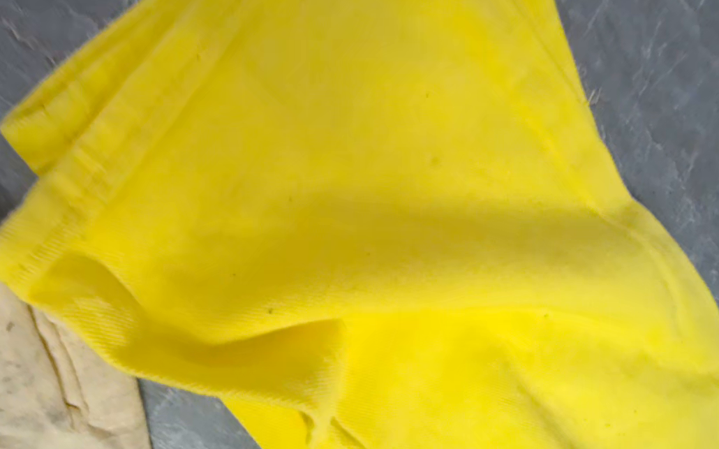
How much distance separates the camera from the point at (428,440), in inches? Answer: about 9.0 inches
Depth ordering question: the point at (704,240) in front of the point at (497,422) relative to the camera? Answer yes or no. Answer: no
What's the as-the-crow-flies distance from the point at (704,240) to the point at (630,210), in inches? Answer: about 2.9 inches
